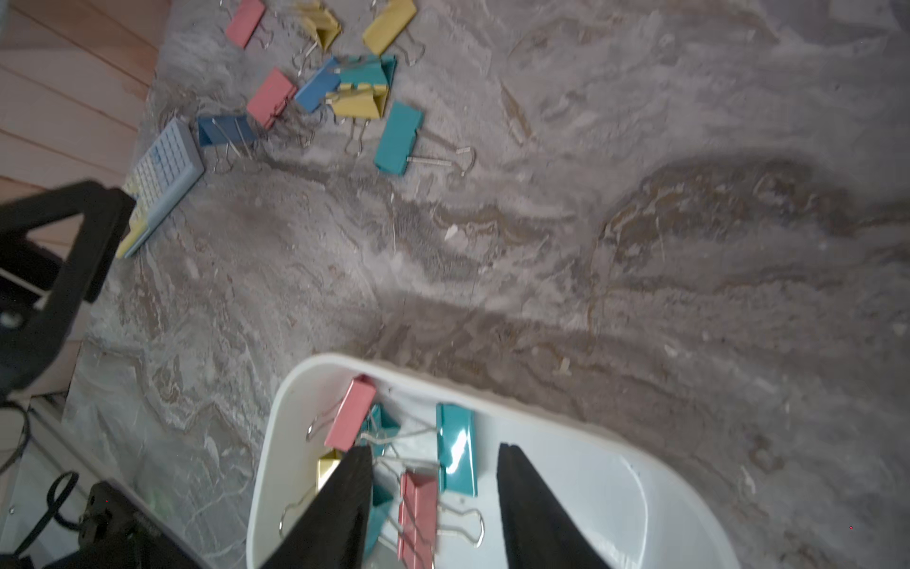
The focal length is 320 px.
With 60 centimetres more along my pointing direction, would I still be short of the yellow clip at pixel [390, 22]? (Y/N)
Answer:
N
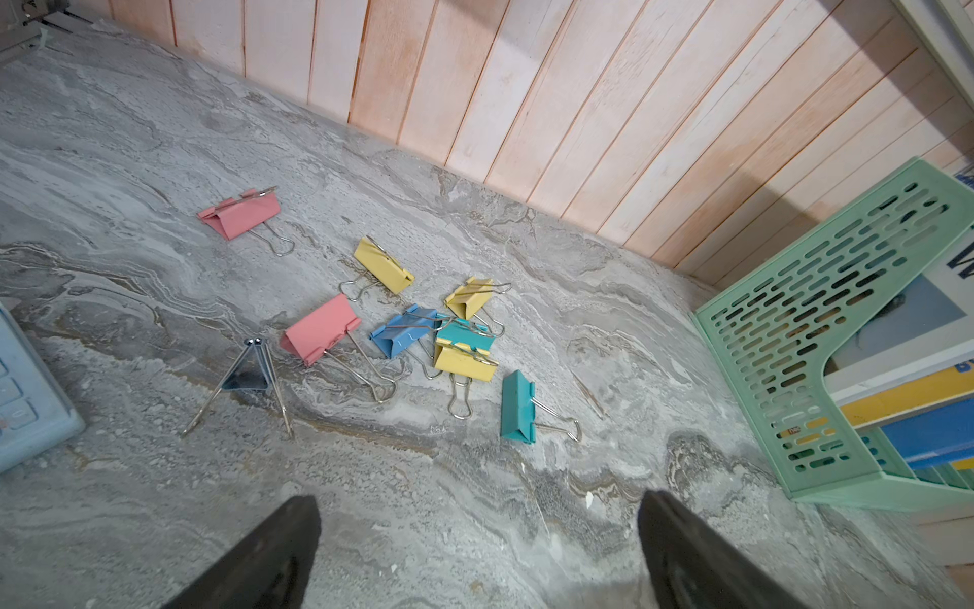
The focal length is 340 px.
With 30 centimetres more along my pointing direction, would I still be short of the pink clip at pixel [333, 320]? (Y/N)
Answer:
N
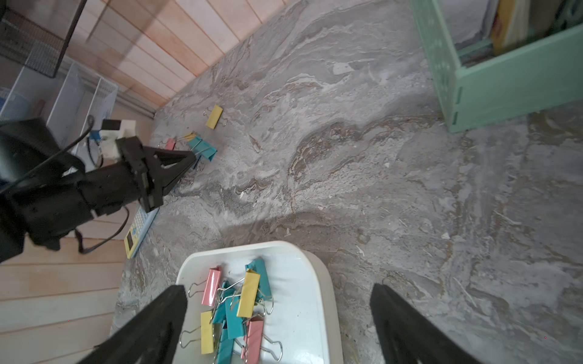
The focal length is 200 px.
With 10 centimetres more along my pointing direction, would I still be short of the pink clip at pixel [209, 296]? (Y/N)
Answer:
Y
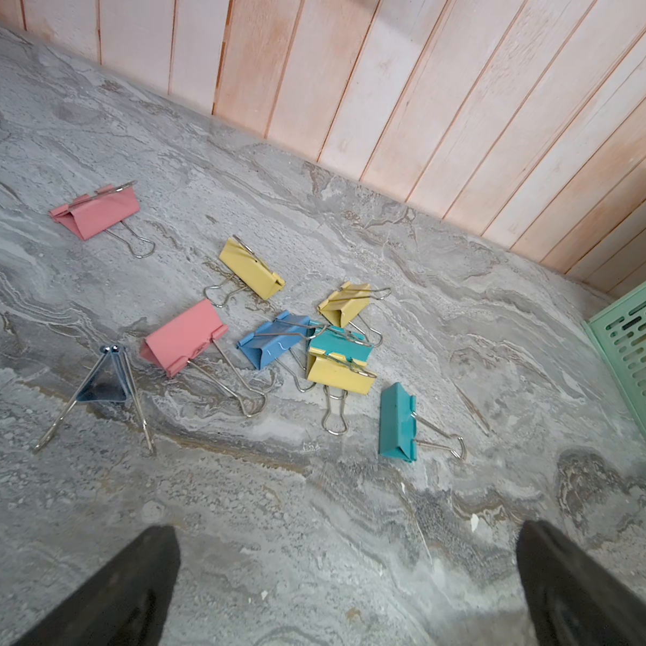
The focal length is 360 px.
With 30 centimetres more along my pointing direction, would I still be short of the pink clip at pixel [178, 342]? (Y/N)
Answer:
N
